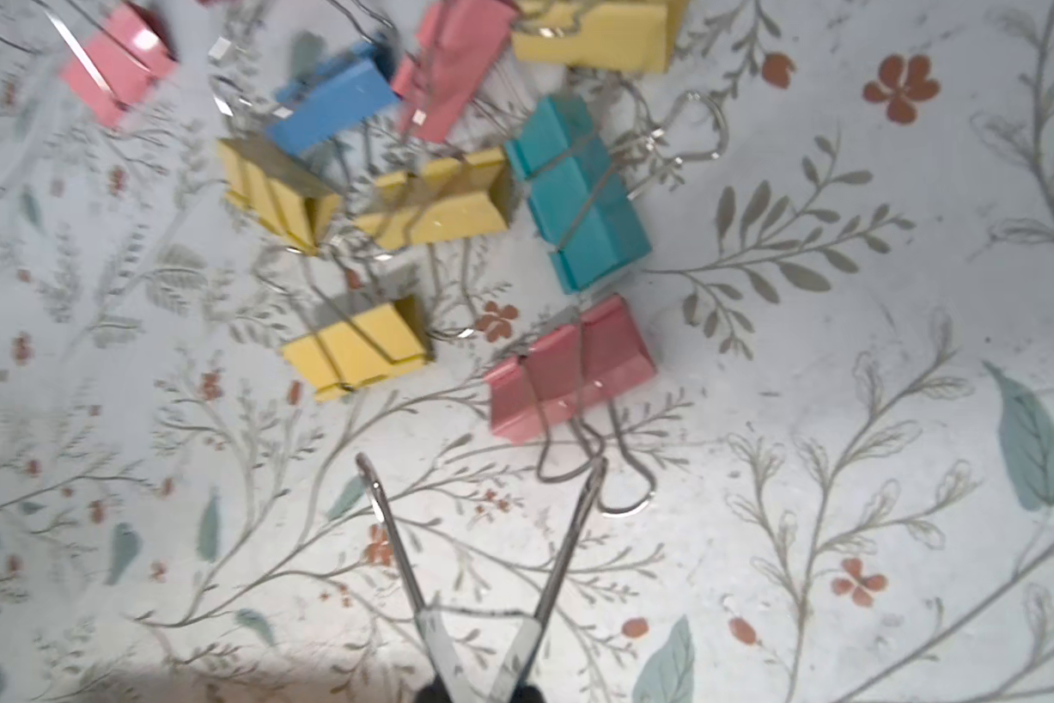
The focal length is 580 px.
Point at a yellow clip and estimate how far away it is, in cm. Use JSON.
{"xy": [616, 23], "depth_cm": 17.0}
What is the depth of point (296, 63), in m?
0.240
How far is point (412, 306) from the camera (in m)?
0.206
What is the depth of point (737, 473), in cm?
17.0
